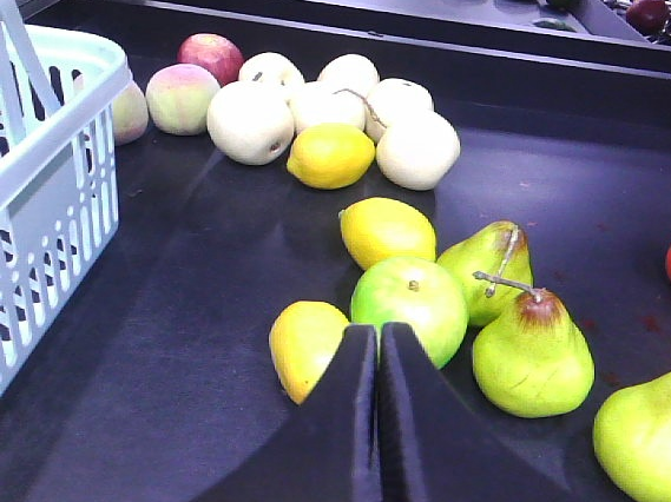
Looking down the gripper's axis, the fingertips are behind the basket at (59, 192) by 0.250m.
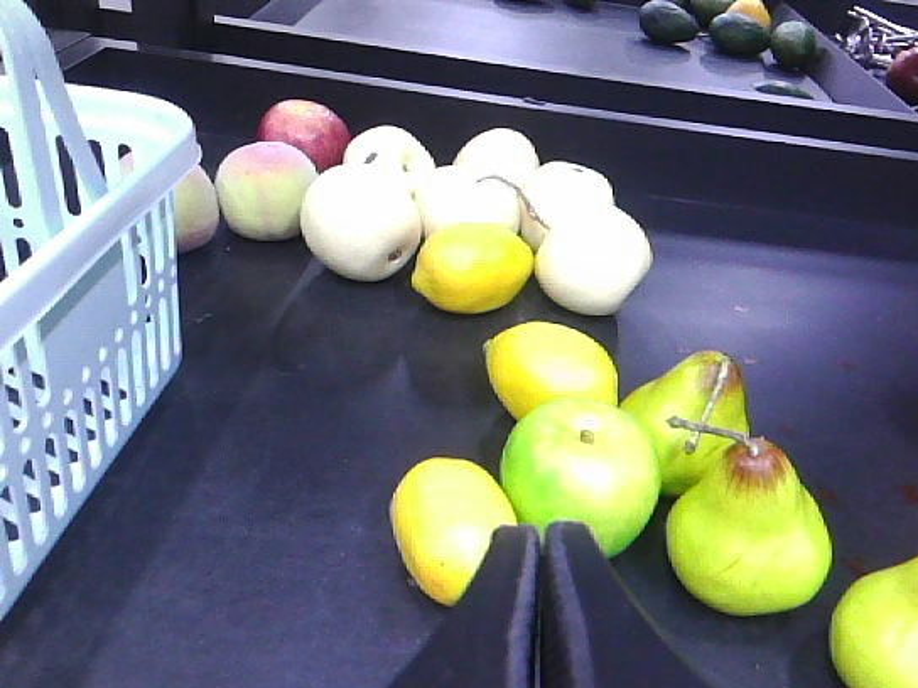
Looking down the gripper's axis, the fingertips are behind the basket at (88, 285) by 0.256m.
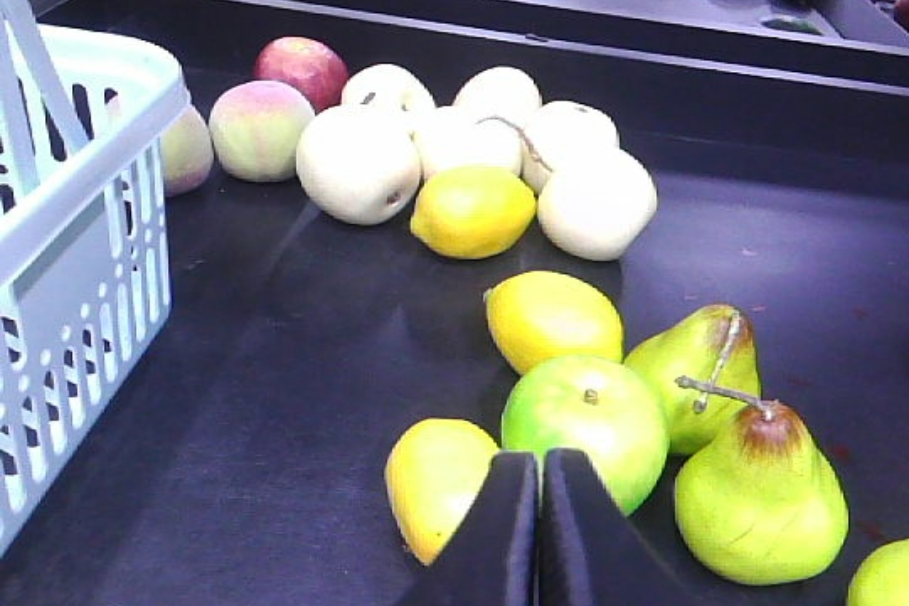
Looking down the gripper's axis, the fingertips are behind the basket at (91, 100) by 0.349m.
